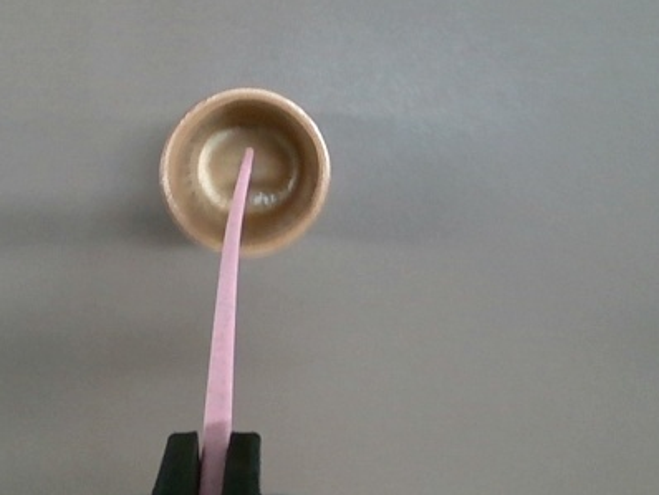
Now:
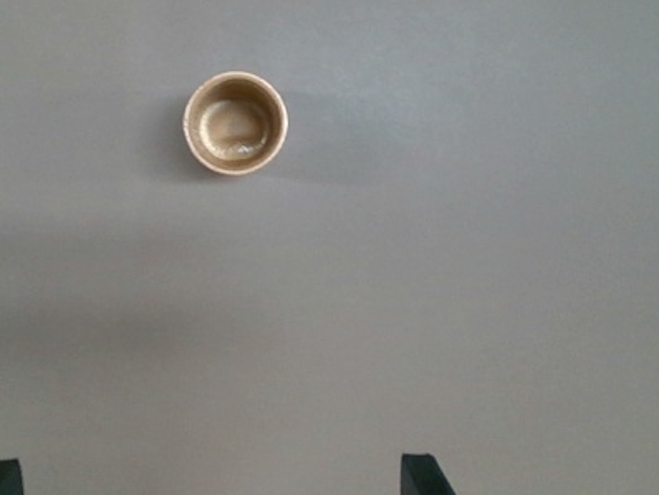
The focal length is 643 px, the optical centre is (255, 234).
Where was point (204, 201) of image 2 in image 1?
[206, 271]
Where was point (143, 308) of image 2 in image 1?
[121, 422]
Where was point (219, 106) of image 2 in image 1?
[224, 137]
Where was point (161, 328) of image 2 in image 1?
[147, 449]
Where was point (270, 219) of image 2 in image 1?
[301, 296]
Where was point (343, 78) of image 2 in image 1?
[406, 93]
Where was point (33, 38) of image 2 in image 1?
out of view
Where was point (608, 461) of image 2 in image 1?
out of view
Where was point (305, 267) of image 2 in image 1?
[351, 363]
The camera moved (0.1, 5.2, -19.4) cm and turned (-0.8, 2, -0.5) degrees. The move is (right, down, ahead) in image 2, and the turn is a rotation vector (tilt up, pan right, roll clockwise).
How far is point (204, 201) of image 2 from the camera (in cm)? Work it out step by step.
Match in image 1: (206, 271)
Lens distortion: small
Corrected for the turn = (206, 271) rotated by (0.8, -2, 0.5) degrees = (183, 262)
Parallax in y = 262 - 201 = 61 px
Pixels from centre = 262 - 234 = 28 px
Depth = (focal length * move down - pixels from centre * move ahead) / parallax = (643 * 5.2 - 28 * (-19.4)) / 61 = (3343.6 - (-543.2)) / 61 = 3886.8 / 61 = 63.7 cm
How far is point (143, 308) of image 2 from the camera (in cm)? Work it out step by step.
Match in image 1: (121, 422)
Lens distortion: small
Corrected for the turn = (121, 422) rotated by (0.8, -2, 0.5) degrees = (96, 412)
Parallax in y = 412 - 308 = 104 px
Pixels from centre = 412 - 234 = 178 px
Depth = (focal length * move down - pixels from centre * move ahead) / parallax = (643 * 5.2 - 178 * (-19.4)) / 104 = (3343.6 - (-3453.2)) / 104 = 6796.8 / 104 = 65.4 cm
